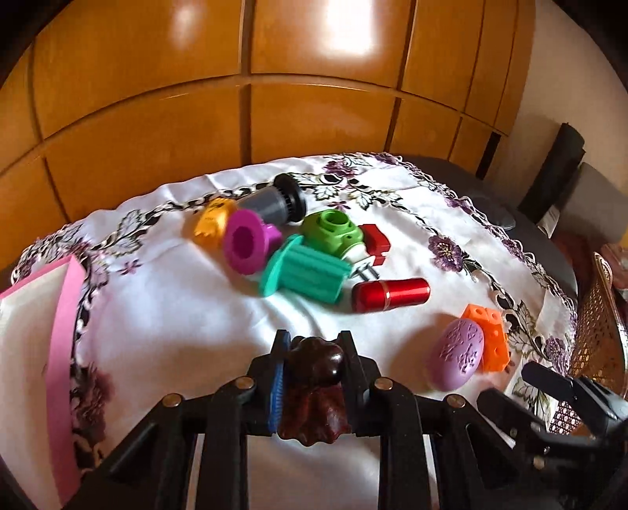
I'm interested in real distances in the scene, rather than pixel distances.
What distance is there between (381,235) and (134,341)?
23.7 cm

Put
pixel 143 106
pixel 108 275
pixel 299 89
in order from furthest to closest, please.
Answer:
pixel 299 89 > pixel 143 106 > pixel 108 275

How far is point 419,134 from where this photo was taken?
0.587 metres

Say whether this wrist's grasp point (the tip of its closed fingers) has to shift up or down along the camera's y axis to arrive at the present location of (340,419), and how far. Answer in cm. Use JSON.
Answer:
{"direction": "down", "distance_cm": 3.3}

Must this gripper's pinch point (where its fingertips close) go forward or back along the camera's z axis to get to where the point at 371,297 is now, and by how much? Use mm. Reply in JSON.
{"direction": "forward", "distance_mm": 51}

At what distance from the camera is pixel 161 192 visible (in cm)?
29.5

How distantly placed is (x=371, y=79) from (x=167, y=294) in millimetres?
566

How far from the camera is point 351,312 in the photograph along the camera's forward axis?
0.637 feet

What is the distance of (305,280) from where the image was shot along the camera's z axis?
0.186m

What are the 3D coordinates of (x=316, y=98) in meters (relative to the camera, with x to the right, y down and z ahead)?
(0.009, -0.349, 0.386)

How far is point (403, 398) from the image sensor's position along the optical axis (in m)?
0.066

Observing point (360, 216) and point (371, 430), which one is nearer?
point (371, 430)

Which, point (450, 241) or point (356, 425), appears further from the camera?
point (450, 241)

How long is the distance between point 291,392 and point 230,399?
4.2cm

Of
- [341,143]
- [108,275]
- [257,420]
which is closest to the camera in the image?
[257,420]

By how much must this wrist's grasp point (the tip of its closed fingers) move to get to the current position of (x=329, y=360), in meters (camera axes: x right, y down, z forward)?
(0.007, 0.000, -0.038)

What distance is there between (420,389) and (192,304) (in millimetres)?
187

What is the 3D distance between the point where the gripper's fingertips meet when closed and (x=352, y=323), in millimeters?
64

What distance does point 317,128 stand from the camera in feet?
1.440

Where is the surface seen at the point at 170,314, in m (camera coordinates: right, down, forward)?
(-0.112, 0.032, 0.166)

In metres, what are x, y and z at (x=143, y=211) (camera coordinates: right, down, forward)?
(-0.225, -0.083, 0.255)

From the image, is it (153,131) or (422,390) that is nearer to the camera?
(422,390)

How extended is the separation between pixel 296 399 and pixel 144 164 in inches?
16.75

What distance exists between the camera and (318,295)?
189mm

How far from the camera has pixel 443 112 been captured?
1.839 ft

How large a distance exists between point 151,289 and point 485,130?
1.273 metres

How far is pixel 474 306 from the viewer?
0.186 m
